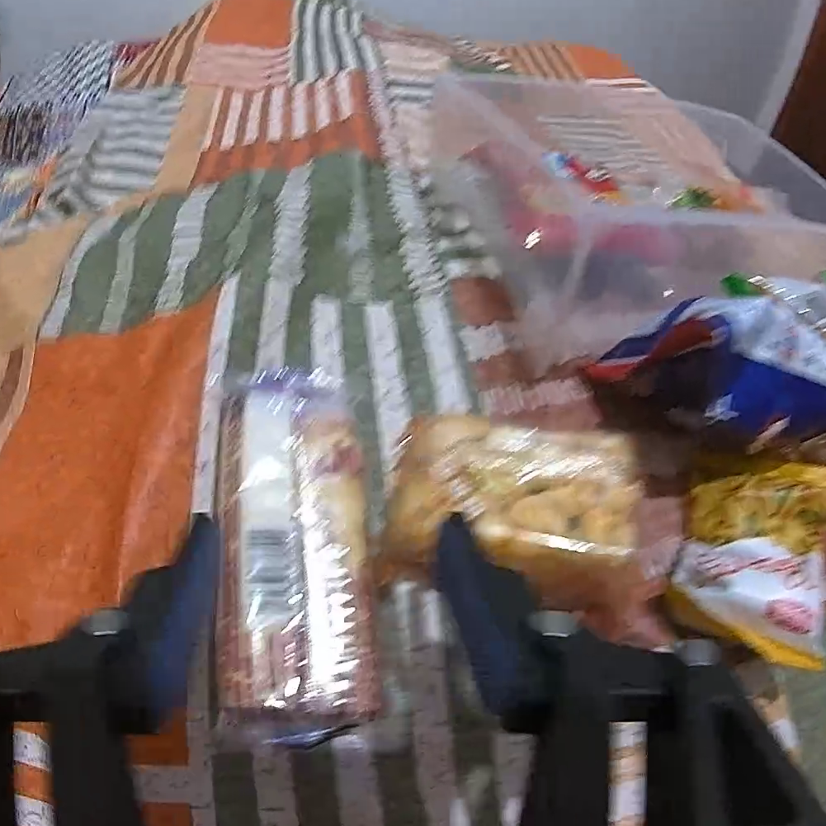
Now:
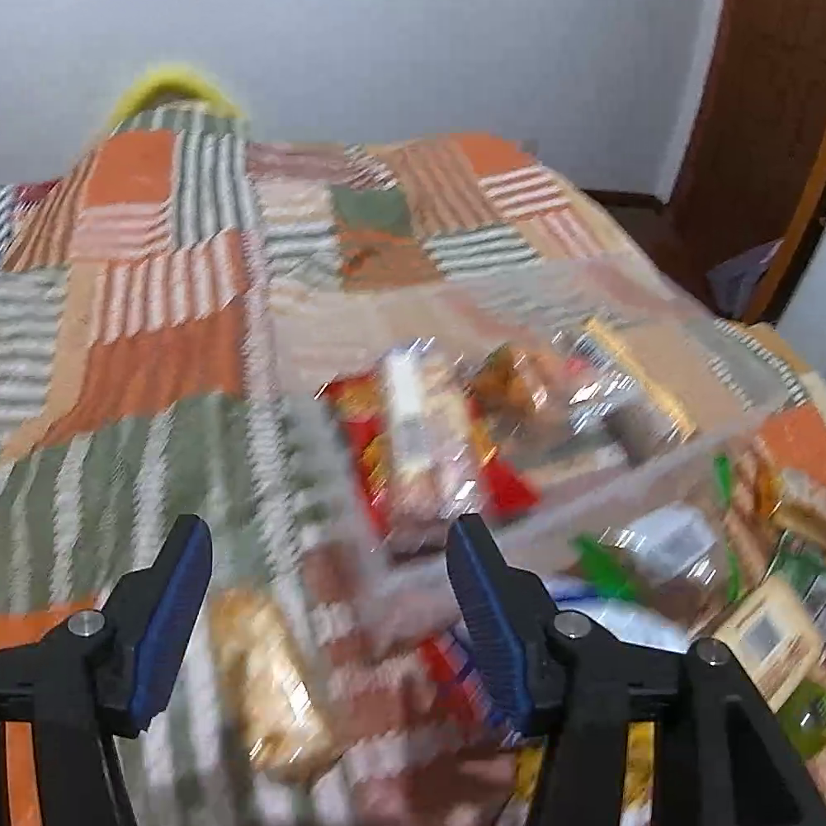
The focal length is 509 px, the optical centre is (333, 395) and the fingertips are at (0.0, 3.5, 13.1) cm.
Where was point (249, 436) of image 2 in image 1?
[389, 193]
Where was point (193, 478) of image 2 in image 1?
[338, 204]
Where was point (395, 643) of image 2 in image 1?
[554, 365]
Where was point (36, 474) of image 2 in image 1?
[150, 213]
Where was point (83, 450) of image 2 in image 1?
[209, 192]
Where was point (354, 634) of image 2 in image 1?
[508, 356]
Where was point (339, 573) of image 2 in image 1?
[488, 300]
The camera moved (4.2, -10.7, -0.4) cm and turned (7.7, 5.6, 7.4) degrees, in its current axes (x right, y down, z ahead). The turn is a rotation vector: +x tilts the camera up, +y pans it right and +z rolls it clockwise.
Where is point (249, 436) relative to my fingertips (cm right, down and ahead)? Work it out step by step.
Match in image 1: (389, 193)
Lens distortion: too large to triangulate
Estimated depth ≈ 29.7 cm
Right of the camera = (x - centre x) · depth / focal length = (249 - 333) · 29.7 / 509 = -4.9 cm
Down from the camera = (y - centre y) · depth / focal length = (436 - 395) · 29.7 / 509 = 2.4 cm
Offset = (right, down, depth) - fingertips = (-4.9, 2.4, 29.7) - (0.0, 3.5, 13.1) = (-4.9, -1.1, 16.6) cm
Is that point where the fingertips would close? no
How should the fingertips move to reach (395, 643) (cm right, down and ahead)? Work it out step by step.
Match in image 1: (554, 365)
Lens distortion: too large to triangulate
Estimated depth ≈ 20.3 cm
Right of the camera ≈ 2.7 cm
Down from the camera ≈ 10.8 cm
Offset = (right, down, depth) - fingertips = (2.7, 10.8, 20.3) - (0.0, 3.5, 13.1) = (2.7, 7.3, 7.2) cm
Is that point where the fingertips would close? no
